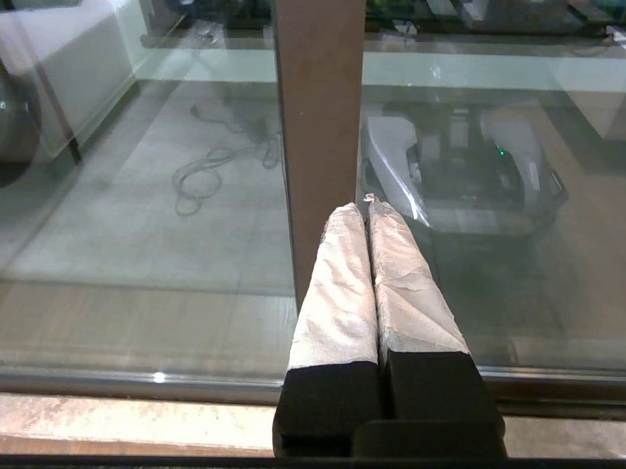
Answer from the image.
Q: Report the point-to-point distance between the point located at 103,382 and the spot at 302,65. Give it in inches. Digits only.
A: 34.8
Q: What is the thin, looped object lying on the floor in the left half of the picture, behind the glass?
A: It looks like a loosely coiled cable or cord.
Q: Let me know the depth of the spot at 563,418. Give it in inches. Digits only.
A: 36.8
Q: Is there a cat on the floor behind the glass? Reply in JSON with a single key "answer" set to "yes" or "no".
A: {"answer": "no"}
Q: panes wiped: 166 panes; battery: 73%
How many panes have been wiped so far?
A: 166 panes
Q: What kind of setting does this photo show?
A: It shows an indoor space with a floor seen through framed glass panels.
